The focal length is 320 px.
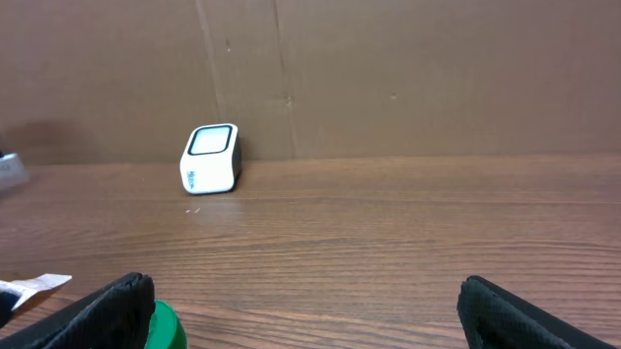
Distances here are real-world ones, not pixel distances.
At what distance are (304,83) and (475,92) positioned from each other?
29.5cm

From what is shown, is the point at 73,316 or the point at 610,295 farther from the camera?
the point at 610,295

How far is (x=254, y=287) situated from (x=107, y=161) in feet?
2.050

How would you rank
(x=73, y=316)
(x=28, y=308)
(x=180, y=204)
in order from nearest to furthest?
(x=73, y=316), (x=28, y=308), (x=180, y=204)

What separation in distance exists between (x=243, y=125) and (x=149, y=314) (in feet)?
1.899

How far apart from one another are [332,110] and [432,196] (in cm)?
24.0

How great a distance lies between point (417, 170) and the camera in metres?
0.557

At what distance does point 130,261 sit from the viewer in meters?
0.407

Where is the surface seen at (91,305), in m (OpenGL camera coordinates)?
(-0.049, -0.029, -0.070)

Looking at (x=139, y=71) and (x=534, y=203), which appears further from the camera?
(x=139, y=71)

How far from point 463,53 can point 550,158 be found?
0.780 feet

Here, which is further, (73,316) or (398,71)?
(398,71)

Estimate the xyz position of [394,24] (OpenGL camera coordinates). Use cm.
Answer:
(13.7, 24.4, -51.6)

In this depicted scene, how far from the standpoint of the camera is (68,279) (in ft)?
1.263

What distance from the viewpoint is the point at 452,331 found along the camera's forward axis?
0.277 meters

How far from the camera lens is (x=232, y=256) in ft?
1.299

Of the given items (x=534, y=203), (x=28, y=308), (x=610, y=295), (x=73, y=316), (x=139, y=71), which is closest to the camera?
(x=73, y=316)

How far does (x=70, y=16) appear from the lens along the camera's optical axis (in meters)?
0.621

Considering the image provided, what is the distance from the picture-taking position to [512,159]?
0.559 metres

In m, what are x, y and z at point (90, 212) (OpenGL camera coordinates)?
(-0.376, -0.065, -0.538)

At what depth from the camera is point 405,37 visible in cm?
52.1

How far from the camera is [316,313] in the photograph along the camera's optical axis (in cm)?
30.9

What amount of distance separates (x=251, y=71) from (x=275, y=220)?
29.7cm
